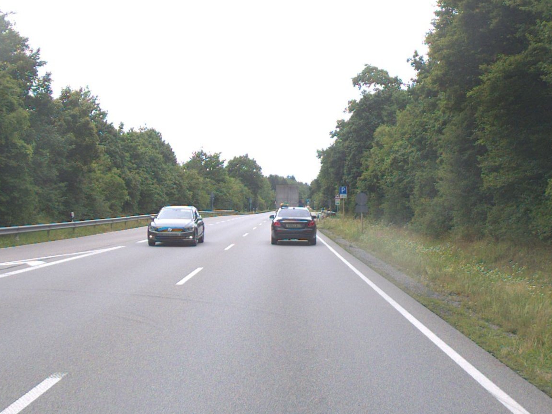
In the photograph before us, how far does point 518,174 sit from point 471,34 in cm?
429

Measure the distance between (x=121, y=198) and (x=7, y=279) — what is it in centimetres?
5279

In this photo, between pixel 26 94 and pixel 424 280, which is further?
pixel 26 94

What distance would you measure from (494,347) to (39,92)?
4071 centimetres

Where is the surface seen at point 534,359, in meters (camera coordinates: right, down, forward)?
(2.55, 1.44, 7.54)

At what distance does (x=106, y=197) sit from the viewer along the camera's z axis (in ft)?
208

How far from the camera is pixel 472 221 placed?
32.8m

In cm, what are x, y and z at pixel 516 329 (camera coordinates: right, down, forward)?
(306, 148, 969)

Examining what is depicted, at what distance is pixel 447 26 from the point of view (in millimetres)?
23957

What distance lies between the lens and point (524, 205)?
22.8 metres

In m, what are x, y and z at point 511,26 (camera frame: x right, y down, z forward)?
(7.41, -5.41, 24.02)

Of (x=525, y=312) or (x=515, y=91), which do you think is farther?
(x=515, y=91)

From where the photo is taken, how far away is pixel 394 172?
53886mm

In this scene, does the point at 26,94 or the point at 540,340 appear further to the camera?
the point at 26,94

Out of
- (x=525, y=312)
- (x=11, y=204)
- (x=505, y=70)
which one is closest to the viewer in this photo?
(x=525, y=312)

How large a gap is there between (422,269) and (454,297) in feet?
17.9

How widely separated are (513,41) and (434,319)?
638 inches

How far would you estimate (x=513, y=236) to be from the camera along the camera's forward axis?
24.2 metres

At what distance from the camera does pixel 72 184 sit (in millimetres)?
53080

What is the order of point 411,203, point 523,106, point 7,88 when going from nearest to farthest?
point 523,106
point 7,88
point 411,203

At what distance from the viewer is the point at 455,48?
22.2 m

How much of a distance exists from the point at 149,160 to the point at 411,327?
71012mm

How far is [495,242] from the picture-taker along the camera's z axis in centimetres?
2628
